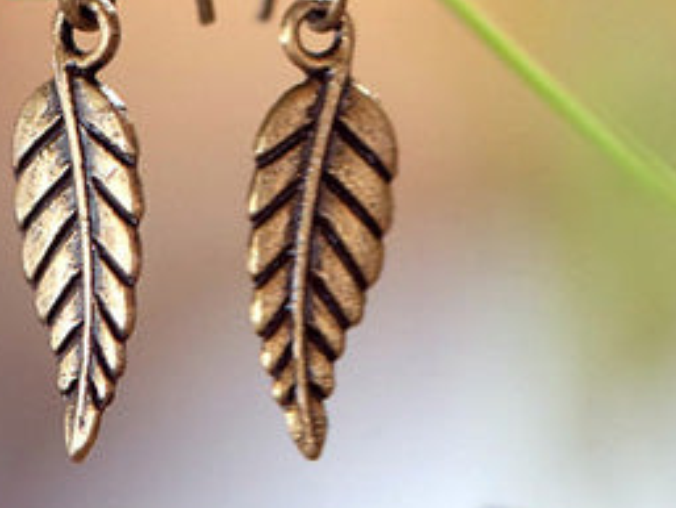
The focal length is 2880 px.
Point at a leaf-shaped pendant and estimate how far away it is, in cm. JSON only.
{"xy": [319, 232], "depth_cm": 13.4}
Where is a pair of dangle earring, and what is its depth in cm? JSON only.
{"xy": [309, 117], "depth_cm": 13.6}
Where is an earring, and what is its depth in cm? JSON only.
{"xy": [332, 106], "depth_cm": 13.6}
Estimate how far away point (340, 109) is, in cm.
13.6
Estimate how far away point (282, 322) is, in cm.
13.3
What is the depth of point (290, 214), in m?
0.134
